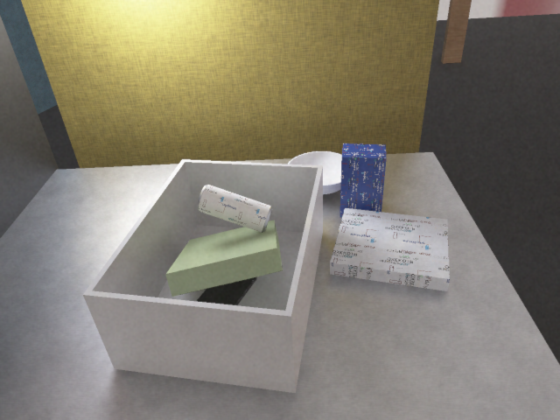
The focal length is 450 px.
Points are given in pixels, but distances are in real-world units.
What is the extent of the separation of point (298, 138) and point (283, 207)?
20.45 inches

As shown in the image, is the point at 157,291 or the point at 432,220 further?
the point at 432,220

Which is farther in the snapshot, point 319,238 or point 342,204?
point 342,204

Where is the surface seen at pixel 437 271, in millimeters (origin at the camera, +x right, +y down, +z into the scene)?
(294, 115, 841)

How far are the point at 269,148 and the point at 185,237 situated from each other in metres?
0.572

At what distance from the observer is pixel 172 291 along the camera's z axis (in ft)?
2.372

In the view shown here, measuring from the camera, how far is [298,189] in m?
0.942

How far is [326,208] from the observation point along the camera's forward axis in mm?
1082

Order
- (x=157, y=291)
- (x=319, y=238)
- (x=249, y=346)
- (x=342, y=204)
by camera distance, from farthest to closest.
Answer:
(x=342, y=204) → (x=319, y=238) → (x=157, y=291) → (x=249, y=346)

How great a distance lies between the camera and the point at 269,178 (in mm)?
939

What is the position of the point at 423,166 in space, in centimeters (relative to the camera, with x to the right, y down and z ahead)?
(38.6, -11.7, 122.0)

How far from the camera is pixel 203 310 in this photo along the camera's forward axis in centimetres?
61.4

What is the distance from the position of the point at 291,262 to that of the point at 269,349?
1.004 ft

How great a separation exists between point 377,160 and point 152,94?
2.484ft

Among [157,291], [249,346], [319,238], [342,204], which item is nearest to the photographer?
[249,346]

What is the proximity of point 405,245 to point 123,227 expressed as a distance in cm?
64.0

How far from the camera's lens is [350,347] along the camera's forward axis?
0.749 metres

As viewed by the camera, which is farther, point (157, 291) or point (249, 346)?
point (157, 291)

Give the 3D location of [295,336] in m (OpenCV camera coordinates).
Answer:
(0.022, 0.180, 0.643)

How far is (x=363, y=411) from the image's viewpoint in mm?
656

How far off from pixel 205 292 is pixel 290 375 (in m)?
0.263

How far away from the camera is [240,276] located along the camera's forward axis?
723 mm

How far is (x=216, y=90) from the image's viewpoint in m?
1.352
